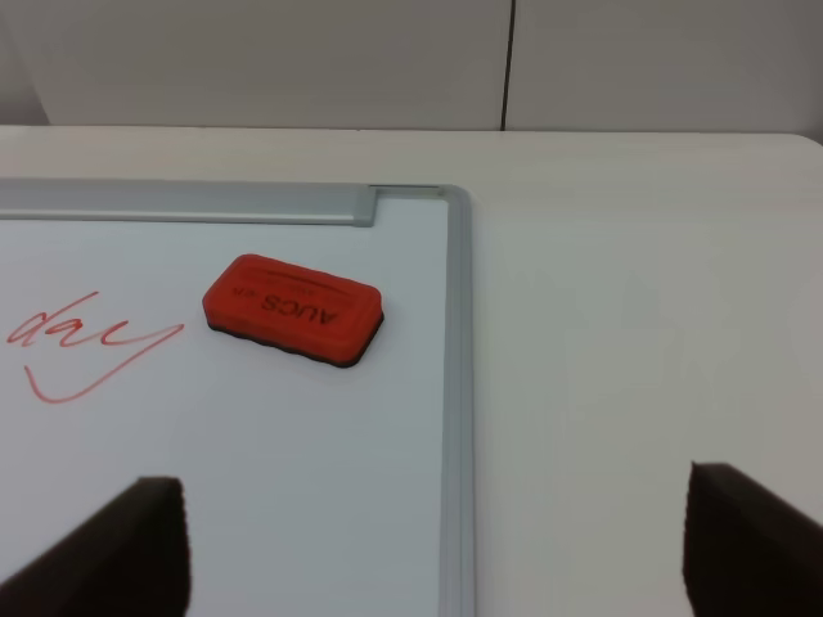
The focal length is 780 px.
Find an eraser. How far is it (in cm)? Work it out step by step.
Location: (318, 315)
Opposite edges: (213, 284), (375, 332)
Size in pixels = √((375 − 213)² + (332 − 284)²) = 169 px
Real size ≈ 10.3 cm
Distance from the camera = focal length × real size / size in pixels = 780 × 10.3 / 169 = 47.5 cm
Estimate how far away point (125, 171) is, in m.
0.593
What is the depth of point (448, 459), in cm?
40.6
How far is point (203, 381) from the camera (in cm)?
44.9
